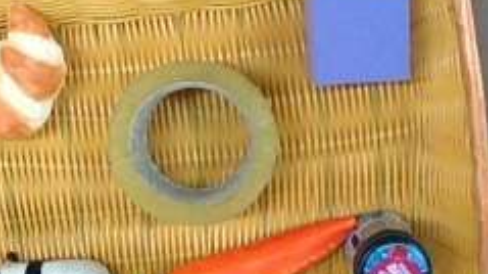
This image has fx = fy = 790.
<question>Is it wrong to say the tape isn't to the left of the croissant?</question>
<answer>no</answer>
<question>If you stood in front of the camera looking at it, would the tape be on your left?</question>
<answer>no</answer>
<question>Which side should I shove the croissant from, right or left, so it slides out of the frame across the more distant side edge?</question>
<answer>left</answer>
